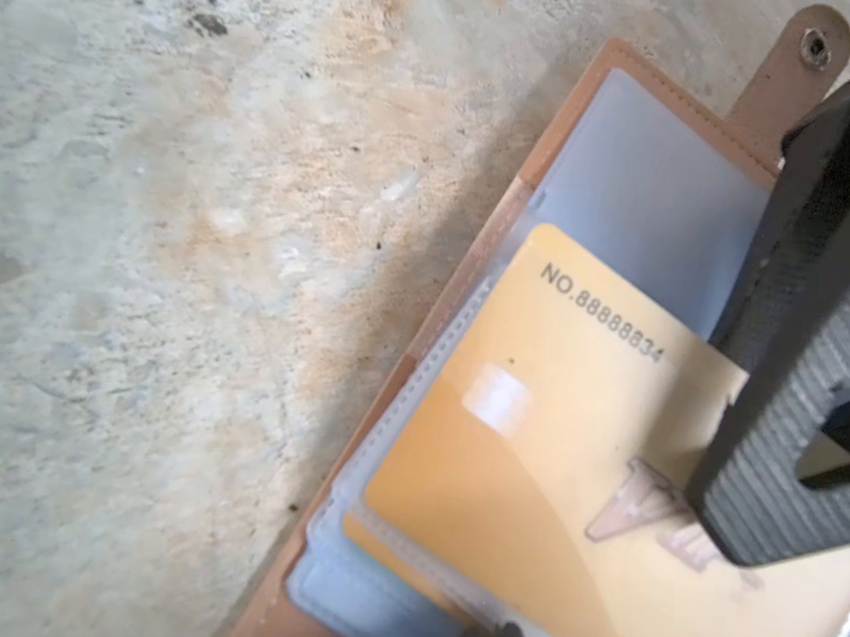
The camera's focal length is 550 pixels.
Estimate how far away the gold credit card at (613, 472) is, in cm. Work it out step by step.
Actual size ≈ 8.2 cm
Edge pixels: (448, 361), (841, 626)
Apparent size = sqrt((841 - 448)^2 + (626 - 361)^2) = 474 px
Distance from the camera = focal length * actual size / apparent size = 550 * 8.2 / 474 = 9.5 cm
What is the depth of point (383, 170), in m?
0.123
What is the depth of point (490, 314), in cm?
9.4
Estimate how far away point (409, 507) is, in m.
0.092
